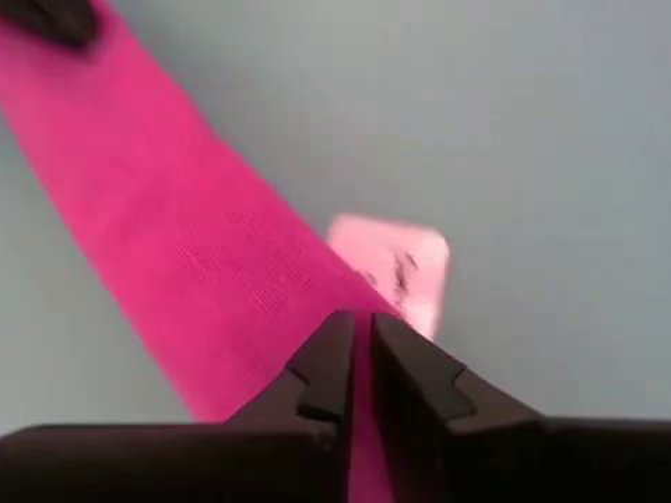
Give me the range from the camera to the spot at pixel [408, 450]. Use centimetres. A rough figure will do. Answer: 7 cm
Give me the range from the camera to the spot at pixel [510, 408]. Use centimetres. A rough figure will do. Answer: 6 cm
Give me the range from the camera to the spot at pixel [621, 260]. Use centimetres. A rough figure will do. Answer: 15 cm
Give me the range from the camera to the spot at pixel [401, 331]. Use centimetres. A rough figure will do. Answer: 9 cm
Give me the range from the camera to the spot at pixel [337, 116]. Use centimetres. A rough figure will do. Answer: 17 cm
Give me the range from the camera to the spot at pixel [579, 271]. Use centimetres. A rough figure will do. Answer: 15 cm
